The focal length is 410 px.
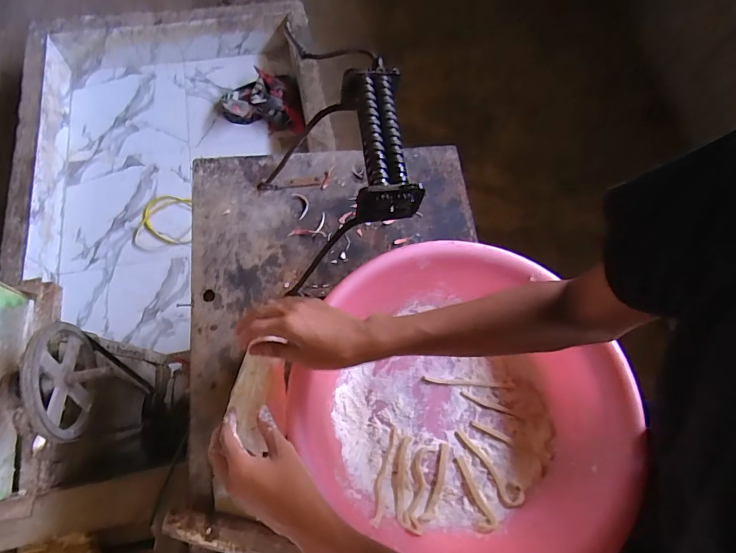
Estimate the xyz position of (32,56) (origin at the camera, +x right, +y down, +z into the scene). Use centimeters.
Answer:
(-130.0, -85.0, 148.1)

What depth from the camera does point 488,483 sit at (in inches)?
22.63

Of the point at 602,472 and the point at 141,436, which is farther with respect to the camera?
the point at 141,436

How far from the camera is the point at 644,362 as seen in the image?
50.9 cm

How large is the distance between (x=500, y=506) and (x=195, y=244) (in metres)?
0.584

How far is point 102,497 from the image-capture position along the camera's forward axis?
69.9 centimetres

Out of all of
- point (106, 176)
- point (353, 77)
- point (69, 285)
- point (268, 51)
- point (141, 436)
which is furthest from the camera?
point (268, 51)

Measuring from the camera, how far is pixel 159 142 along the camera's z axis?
5.663ft

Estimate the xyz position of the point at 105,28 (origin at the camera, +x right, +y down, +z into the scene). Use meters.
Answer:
(-1.105, -1.043, 1.642)

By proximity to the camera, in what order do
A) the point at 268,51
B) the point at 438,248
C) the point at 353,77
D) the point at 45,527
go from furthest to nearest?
1. the point at 268,51
2. the point at 45,527
3. the point at 438,248
4. the point at 353,77

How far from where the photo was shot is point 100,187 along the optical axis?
1581mm

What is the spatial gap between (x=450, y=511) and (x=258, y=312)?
366 mm

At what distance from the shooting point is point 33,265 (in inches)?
50.98

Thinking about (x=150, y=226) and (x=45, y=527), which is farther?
(x=150, y=226)

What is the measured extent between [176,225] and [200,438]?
1168 millimetres

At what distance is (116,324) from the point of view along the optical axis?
137.4 cm

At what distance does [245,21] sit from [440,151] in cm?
147.7

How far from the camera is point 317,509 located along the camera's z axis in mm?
389

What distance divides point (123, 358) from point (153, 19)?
56.01 inches

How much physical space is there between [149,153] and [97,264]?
0.544 metres

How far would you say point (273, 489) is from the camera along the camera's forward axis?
39.1 cm

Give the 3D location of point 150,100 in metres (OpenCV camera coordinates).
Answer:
(-0.973, -0.788, 1.764)

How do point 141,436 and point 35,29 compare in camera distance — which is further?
point 35,29
